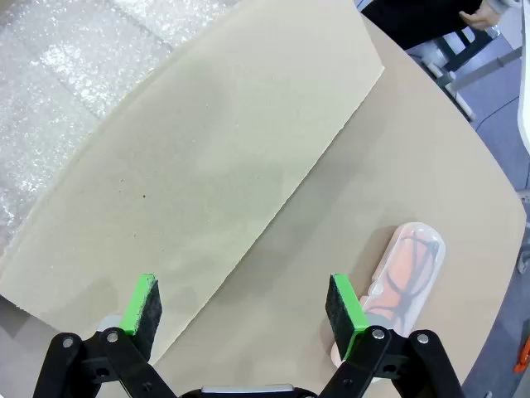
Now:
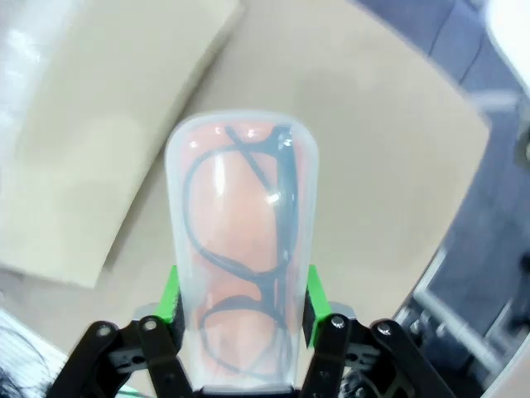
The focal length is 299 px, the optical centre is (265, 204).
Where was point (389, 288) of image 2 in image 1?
[460, 363]
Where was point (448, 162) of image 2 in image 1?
[504, 240]
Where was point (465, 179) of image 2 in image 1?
[513, 256]
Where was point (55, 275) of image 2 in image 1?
hidden
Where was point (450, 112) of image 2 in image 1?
[504, 196]
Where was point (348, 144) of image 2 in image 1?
[444, 219]
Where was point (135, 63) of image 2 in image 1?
[302, 77]
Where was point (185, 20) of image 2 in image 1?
[345, 56]
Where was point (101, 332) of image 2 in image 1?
on the gripper
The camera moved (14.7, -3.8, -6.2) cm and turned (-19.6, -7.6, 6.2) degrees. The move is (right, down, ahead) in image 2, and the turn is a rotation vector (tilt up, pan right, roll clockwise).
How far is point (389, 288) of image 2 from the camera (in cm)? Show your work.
Match in image 1: (460, 363)
Lens distortion: too large to triangulate
Depth by eye ≈ 36.9 cm
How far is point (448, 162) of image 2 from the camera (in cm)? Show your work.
Match in image 1: (504, 240)
Lens distortion: too large to triangulate
Depth by eye ≈ 34.2 cm
